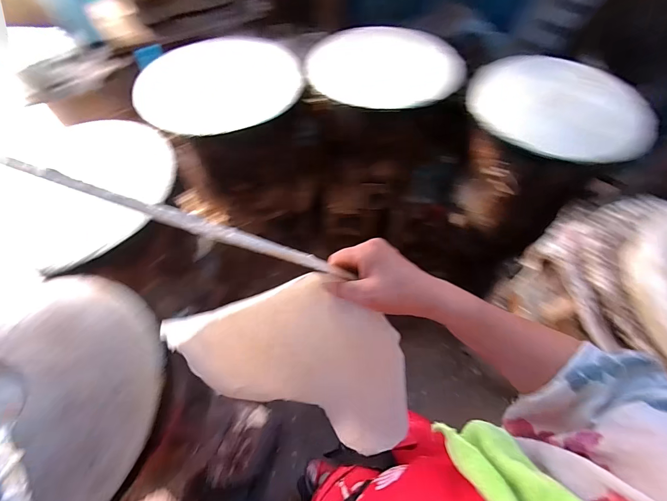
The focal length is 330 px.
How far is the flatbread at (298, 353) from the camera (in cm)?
43.3
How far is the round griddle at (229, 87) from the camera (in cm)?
83.2
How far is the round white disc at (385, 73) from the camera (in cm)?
85.0
